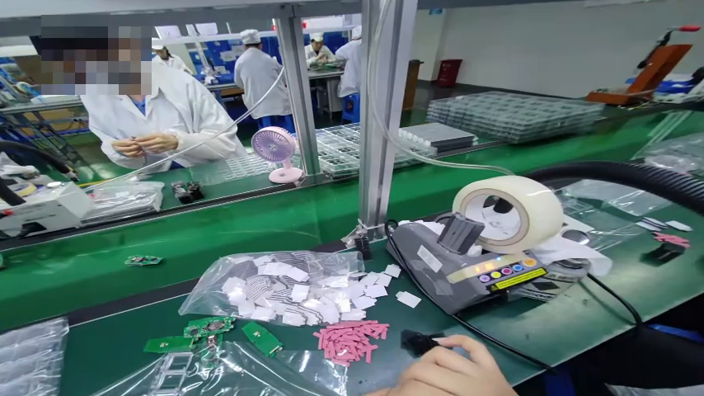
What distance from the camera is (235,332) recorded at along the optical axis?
343 millimetres

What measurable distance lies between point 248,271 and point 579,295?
1.871ft

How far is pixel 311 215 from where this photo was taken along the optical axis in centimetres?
88.4

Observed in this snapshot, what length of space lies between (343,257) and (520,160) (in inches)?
42.04

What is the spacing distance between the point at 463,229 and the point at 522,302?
0.243 meters

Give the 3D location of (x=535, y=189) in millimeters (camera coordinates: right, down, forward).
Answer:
(197, -9, 306)

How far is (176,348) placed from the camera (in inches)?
12.46

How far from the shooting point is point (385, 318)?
0.371 m

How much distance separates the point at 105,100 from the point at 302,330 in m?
1.170

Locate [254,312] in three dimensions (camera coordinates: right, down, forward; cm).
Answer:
(-15.8, 24.4, 37.5)

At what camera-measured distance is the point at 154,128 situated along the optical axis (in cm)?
94.8

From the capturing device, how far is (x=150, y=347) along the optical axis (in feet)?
1.037

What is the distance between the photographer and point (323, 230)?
0.985 meters

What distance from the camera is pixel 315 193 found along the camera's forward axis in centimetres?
84.4

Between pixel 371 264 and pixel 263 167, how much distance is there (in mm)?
644

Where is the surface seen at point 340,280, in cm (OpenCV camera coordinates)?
(-1.9, 18.8, 42.2)

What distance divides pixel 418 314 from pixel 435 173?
638 millimetres

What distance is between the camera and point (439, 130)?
1.102m
